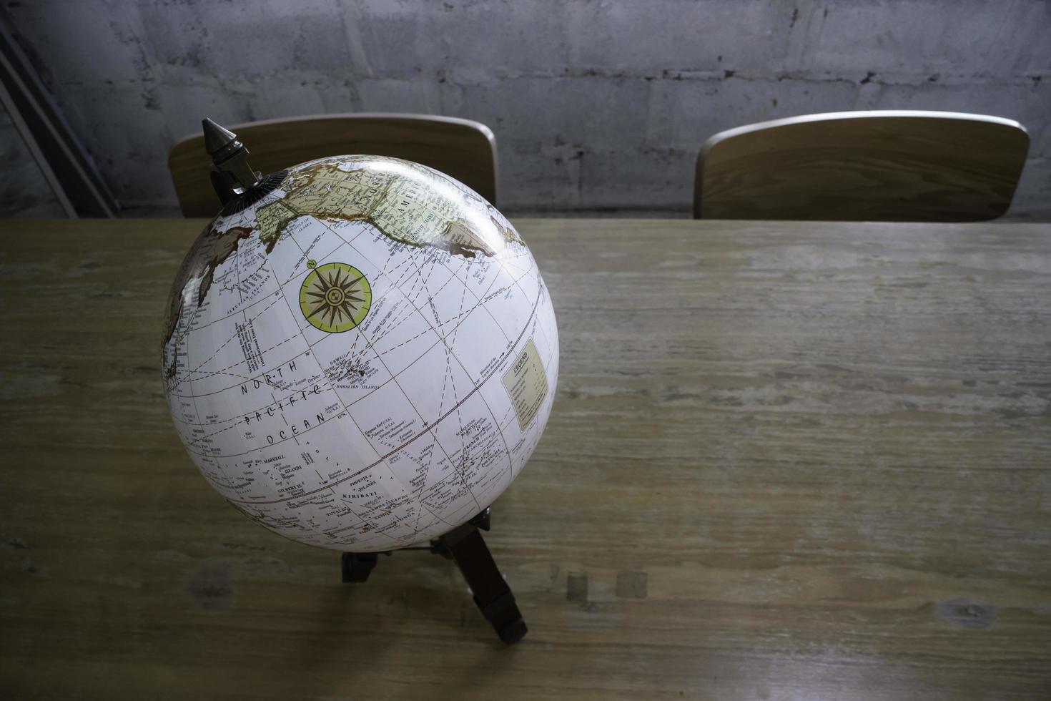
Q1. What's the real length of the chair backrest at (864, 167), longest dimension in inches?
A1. 16.3in

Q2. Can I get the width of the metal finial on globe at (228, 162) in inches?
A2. 0.9in

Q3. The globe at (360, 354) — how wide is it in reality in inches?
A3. 9.4in

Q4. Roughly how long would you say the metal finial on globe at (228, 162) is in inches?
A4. 2.1in

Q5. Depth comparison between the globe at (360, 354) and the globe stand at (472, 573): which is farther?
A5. The globe stand

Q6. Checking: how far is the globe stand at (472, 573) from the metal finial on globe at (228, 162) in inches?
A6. 13.4in

